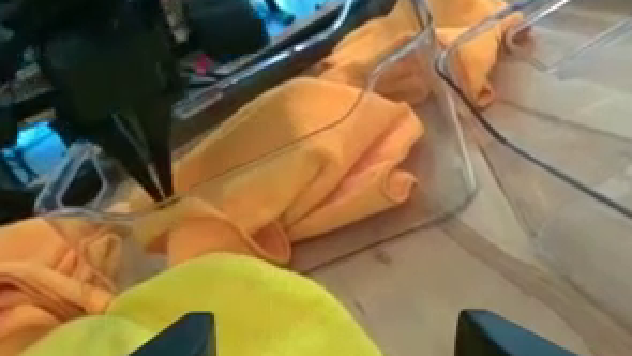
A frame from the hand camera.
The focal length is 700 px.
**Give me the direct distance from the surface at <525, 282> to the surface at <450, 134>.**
approximately 16.5 centimeters

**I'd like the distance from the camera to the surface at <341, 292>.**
approximately 37.1 centimeters

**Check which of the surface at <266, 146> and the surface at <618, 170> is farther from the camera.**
the surface at <266, 146>

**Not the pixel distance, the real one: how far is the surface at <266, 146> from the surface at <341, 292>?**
approximately 10.4 centimeters

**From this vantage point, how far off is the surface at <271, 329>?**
approximately 35.7 centimeters

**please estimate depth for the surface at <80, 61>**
approximately 36.7 centimeters

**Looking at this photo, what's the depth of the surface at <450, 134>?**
approximately 46.7 centimeters

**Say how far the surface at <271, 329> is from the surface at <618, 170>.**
approximately 19.5 centimeters

